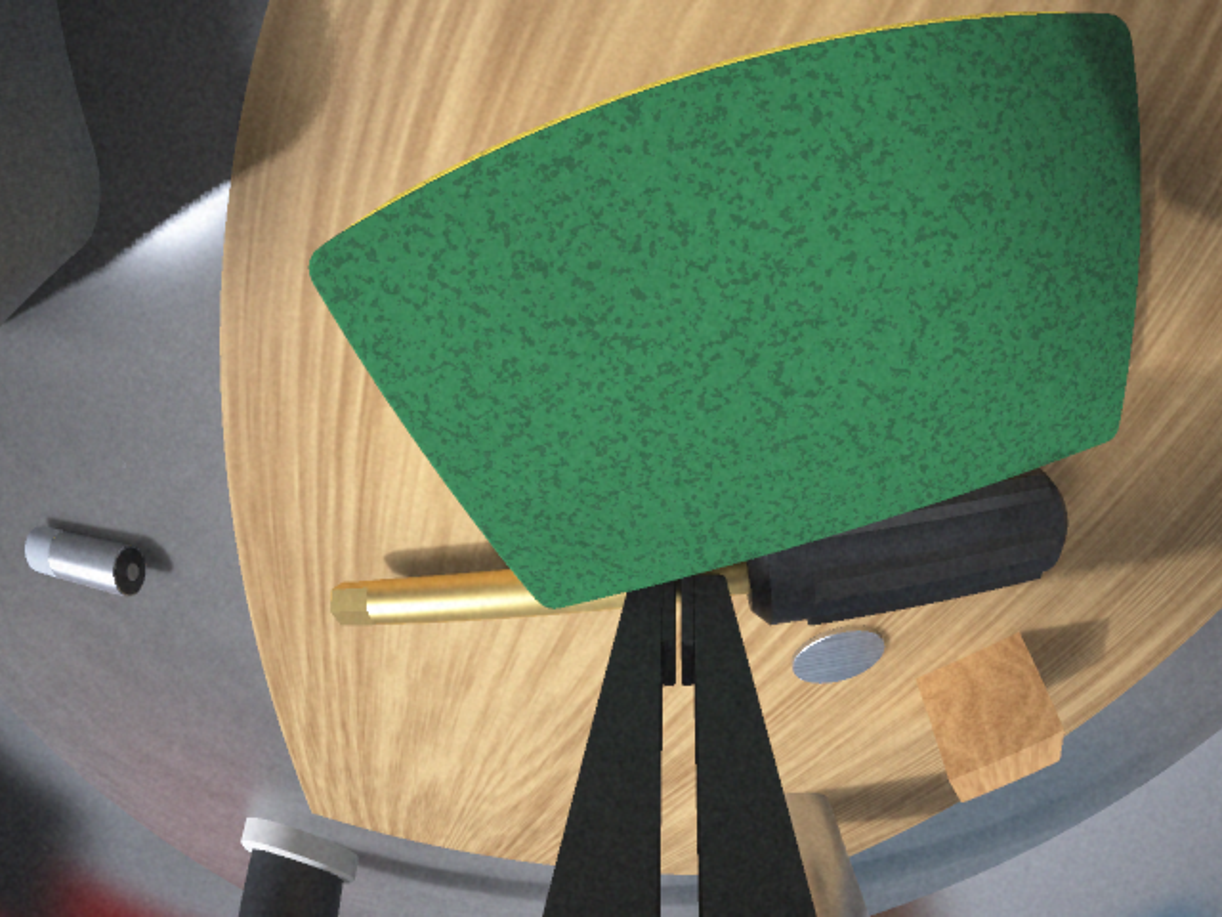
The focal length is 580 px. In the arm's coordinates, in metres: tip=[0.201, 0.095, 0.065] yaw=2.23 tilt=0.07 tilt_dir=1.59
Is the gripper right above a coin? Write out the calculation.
Coin: pixel (837, 654)
Where the gripper would land: (677, 578)
Offset right in the image ≈ 0.043 m
Offset up in the image ≈ -0.049 m
Image right, in the arm's axes = (cos(yaw), sin(yaw)) = (cos(2.23), sin(2.23)) = (-0.612, 0.790)
Image up, in the arm's axes = (-sin(yaw), cos(yaw)) = (-0.790, -0.612)
Move = offset right × image right + offset up × image up = 0.043 × (-0.612, 0.790) + (-0.049) × (-0.790, -0.612) = (0.012, 0.064) m
New position = tip + move = (0.201, 0.095) + (0.012, 0.064) = (0.213, 0.159) m
Distance to move = √(0.012² + 0.064²) = 0.065 m
Lined up (within 0.02 m)? 0.065 ≥ 0.02, so no
